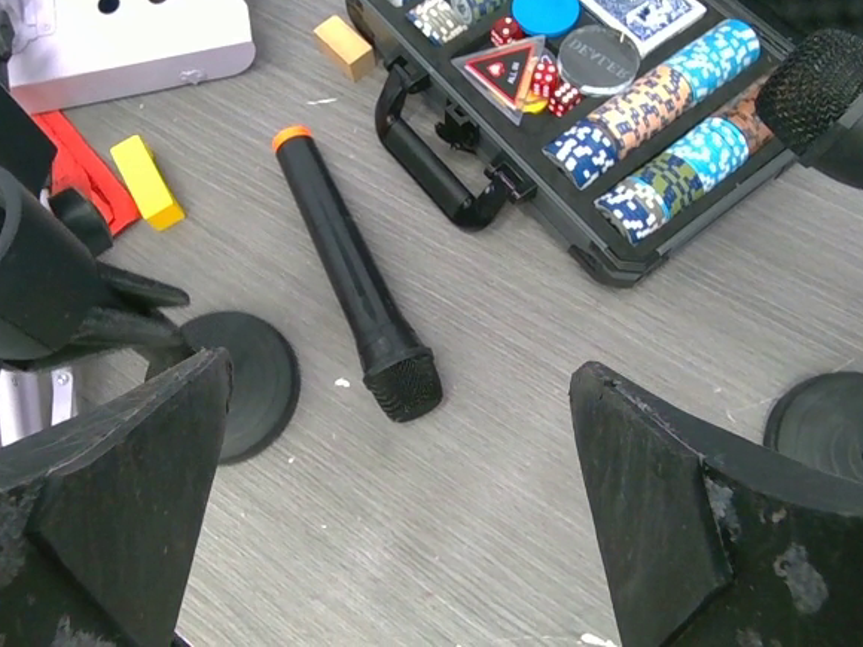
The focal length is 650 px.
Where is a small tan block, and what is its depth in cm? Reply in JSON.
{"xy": [342, 43], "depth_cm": 53.0}
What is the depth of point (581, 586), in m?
0.400
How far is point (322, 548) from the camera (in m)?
0.420
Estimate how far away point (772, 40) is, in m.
0.457
